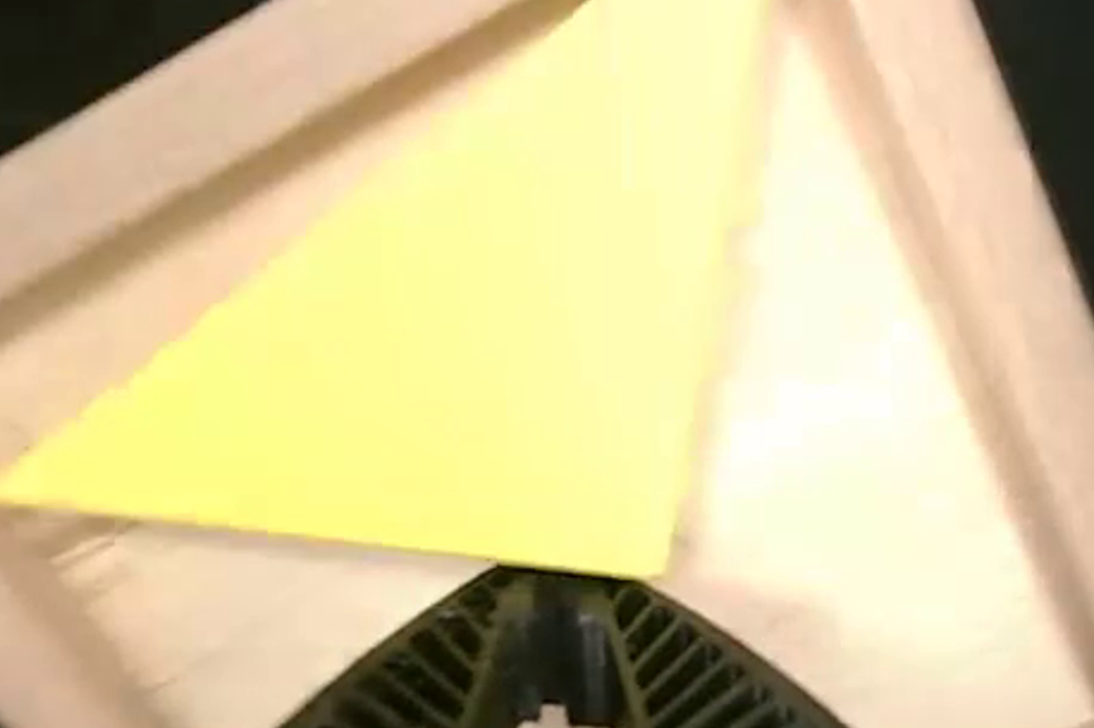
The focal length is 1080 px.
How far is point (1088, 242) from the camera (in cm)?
11.7
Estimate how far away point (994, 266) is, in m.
0.11
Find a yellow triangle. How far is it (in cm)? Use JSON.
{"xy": [462, 371], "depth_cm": 11.8}
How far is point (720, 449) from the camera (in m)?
0.12
